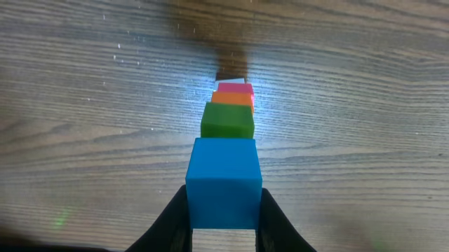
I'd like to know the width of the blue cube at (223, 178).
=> 2.6 centimetres
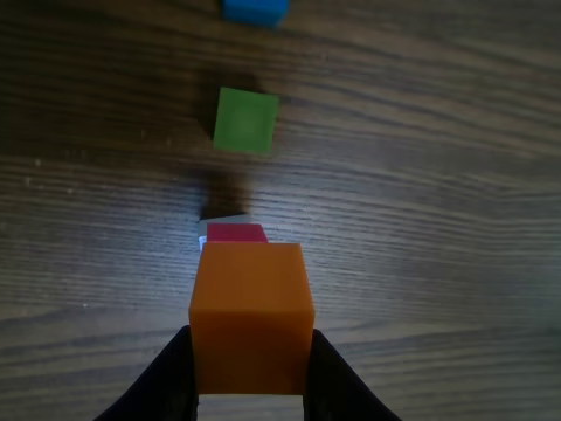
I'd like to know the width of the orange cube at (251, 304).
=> 2.6 centimetres
